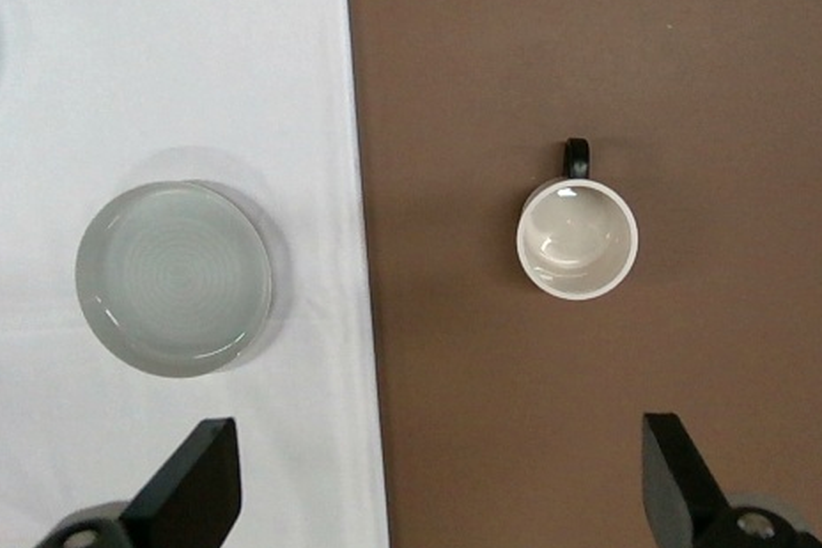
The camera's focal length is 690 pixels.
<question>how wide the empty gray plate @ [176, 277] is?
Options: 4 inches | 14 inches | 7 inches | 2 inches</question>
<answer>7 inches</answer>
<question>Can you estimate how far the empty gray plate @ [176, 277] is from the white mug @ [576, 240]?
Options: 15 inches | 27 inches | 49 inches</question>
<answer>15 inches</answer>
<question>For this image, determine the depth of the empty gray plate @ [176, 277].
Options: 16 inches | 10 inches | 25 inches | 39 inches</question>
<answer>25 inches</answer>
